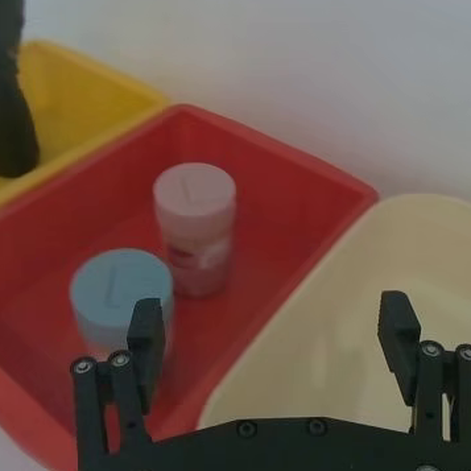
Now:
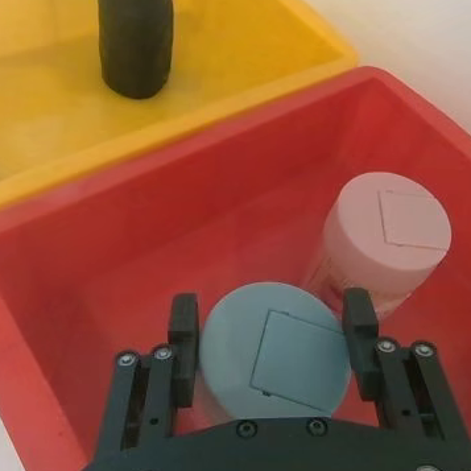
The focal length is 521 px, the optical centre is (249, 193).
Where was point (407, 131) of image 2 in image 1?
[215, 140]
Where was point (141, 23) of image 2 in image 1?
[4, 118]
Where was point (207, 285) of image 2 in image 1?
hidden
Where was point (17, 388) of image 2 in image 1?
out of view
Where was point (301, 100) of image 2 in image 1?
[130, 138]
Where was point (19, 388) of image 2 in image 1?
out of view
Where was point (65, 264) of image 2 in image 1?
out of view
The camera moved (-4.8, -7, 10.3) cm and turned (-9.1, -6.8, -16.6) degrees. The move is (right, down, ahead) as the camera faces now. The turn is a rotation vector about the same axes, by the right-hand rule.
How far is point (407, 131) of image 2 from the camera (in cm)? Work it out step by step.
Match in image 1: (215, 140)
Lens distortion: small
With the camera's turn undone = (215, 140) rotated by (9.1, 6.8, 16.6) degrees = (305, 56)
Disparity in x = 305 − 407 = -102 px
Pixels from centre = 305 − 249 = 56 px
Depth = (focal length × move right − pixels from centre × move ahead) / disparity = (521 × (-4.8) − 56 × 10.3) / (-102) = (-2500.8 − 576.8) / (-102) = -3077.6 / (-102) = 30.2 cm
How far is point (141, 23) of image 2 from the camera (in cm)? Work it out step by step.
Match in image 1: (4, 118)
Lens distortion: small
With the camera's turn undone = (4, 118) rotated by (9.1, 6.8, 16.6) degrees = (109, -22)
Disparity in y = -22 − 23 = -45 px
Pixels from centre = -22 − 193 = -215 px
Depth = (focal length × move down − pixels from centre × move ahead) / disparity = (521 × (-7) − (-215) × 10.3) / (-45) = (-3647 − (-2214.5)) / (-45) = -1432.5 / (-45) = 31.8 cm
